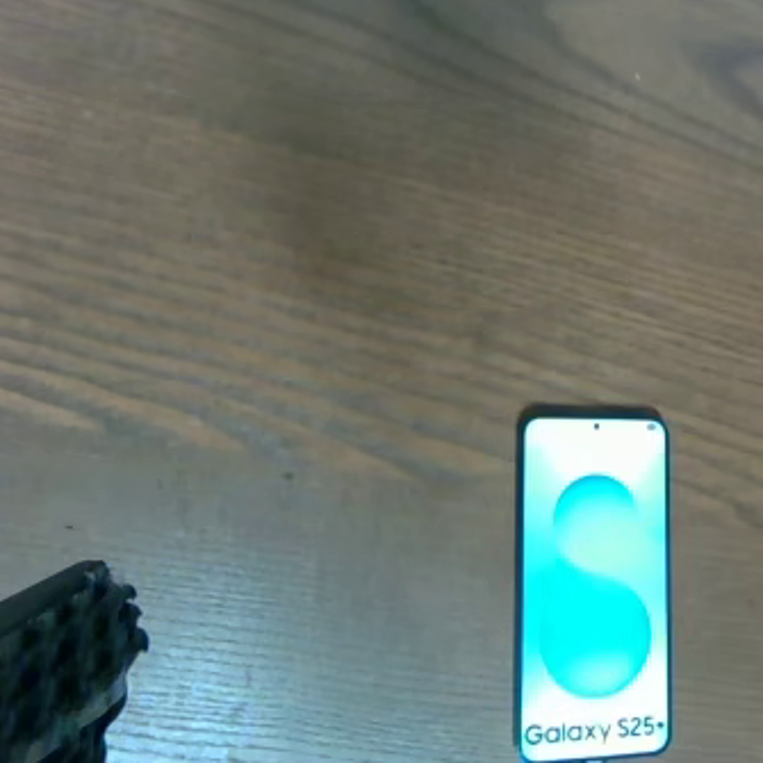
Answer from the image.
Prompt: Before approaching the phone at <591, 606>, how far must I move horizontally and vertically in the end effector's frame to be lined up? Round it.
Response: 5 cm right, then 19 cm down

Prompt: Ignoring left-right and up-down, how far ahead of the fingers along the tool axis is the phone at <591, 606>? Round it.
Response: 19 cm

